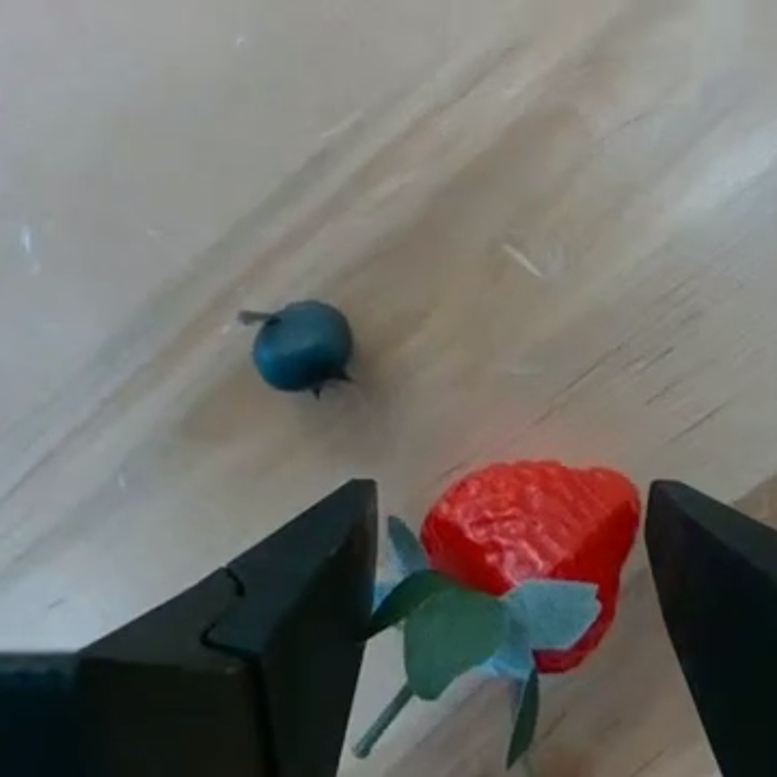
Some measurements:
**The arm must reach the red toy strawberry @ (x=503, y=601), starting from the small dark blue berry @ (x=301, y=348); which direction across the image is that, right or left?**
right

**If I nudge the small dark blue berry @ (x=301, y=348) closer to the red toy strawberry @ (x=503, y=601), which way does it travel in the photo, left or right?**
right

